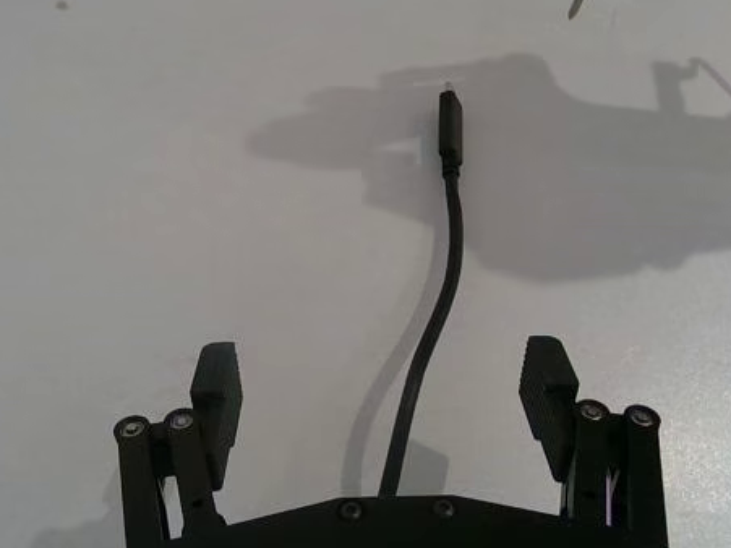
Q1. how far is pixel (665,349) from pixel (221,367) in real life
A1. 0.163 m.

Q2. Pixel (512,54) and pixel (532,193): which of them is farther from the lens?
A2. Pixel (512,54).

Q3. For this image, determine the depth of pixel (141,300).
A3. 0.241 m.

